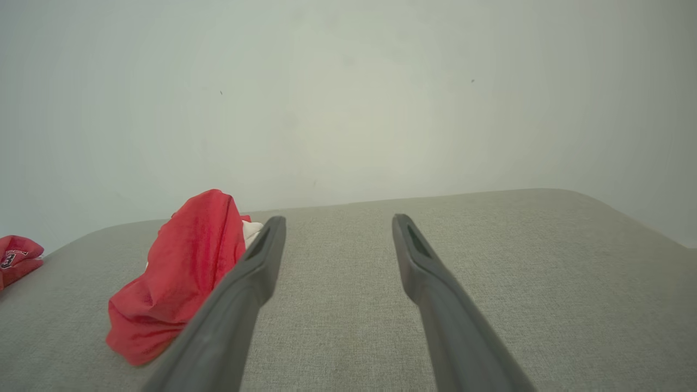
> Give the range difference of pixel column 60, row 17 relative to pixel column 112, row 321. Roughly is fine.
approx. 33 centimetres
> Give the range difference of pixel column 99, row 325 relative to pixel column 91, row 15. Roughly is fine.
approx. -29 centimetres
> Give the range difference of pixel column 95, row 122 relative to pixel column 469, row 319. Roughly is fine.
approx. 60 centimetres
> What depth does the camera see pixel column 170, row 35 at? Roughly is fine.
approx. 58 centimetres
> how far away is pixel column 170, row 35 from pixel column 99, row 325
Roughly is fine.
approx. 60 centimetres
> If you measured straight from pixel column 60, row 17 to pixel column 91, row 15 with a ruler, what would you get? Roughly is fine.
approx. 9 centimetres
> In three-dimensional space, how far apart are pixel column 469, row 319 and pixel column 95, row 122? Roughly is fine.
approx. 94 centimetres
